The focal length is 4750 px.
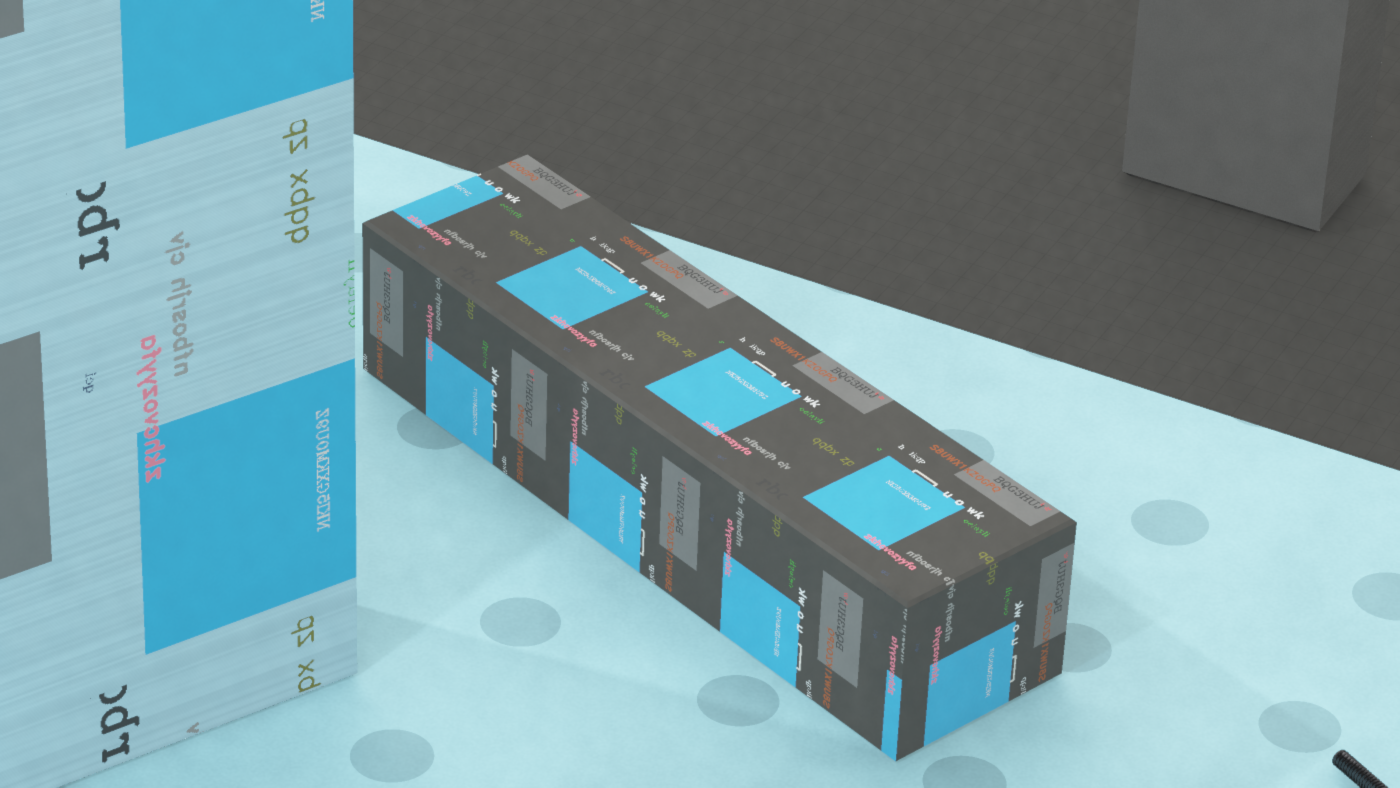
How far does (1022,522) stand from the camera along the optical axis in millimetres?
962

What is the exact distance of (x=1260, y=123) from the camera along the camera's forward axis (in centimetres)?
274.5

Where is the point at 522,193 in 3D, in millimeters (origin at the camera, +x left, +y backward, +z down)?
(40, -1057, -45)

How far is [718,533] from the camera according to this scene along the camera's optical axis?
0.981m

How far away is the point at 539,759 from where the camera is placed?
0.958 meters

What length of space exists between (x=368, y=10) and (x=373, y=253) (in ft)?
6.263

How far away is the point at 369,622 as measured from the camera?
3.259 feet

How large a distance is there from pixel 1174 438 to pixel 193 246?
263mm

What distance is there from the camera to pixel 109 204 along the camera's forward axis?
2.879ft

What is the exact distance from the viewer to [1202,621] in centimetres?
100.4

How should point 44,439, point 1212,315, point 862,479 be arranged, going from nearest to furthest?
1. point 44,439
2. point 862,479
3. point 1212,315

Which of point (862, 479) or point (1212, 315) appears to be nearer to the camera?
point (862, 479)

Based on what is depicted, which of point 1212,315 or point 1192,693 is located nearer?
point 1192,693

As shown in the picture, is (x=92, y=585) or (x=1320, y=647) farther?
(x=1320, y=647)

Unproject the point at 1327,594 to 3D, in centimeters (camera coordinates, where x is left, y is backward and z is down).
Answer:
(-13.4, -101.3, 4.3)

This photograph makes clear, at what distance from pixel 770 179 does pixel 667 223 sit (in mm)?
79

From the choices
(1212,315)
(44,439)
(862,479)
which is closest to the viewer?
(44,439)

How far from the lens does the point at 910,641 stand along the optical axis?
944 millimetres

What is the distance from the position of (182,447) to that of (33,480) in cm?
3.2

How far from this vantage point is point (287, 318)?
0.917 m

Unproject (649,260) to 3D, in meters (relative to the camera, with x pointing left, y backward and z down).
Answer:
(0.011, -1.037, -0.029)

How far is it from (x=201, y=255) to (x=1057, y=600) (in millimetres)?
196

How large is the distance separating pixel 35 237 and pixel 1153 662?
0.262 m
